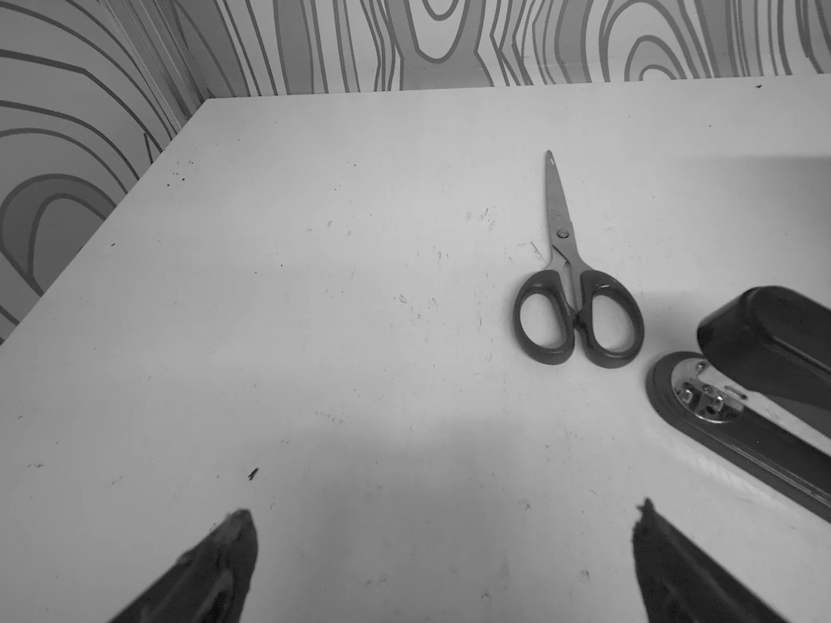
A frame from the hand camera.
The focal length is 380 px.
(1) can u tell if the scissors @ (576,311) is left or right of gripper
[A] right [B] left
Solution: A
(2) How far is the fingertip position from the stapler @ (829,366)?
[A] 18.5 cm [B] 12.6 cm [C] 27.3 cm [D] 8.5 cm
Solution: B
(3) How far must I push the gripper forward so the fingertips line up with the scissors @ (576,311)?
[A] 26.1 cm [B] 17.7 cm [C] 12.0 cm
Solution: C
